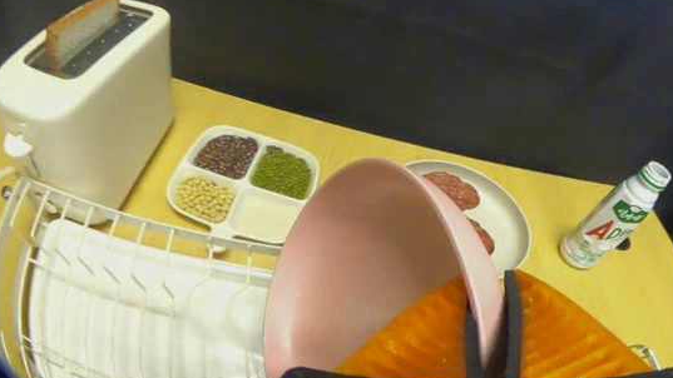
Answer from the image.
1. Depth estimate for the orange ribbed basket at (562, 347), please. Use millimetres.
roughly 87 millimetres
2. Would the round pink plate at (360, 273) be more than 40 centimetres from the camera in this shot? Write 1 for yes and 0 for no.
0
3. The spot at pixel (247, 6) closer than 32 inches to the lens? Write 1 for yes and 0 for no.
1
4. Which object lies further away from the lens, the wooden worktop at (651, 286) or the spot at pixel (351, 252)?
the wooden worktop at (651, 286)
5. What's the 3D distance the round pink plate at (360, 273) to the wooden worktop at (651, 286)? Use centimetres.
roughly 49 centimetres
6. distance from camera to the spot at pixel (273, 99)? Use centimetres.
roughly 62 centimetres
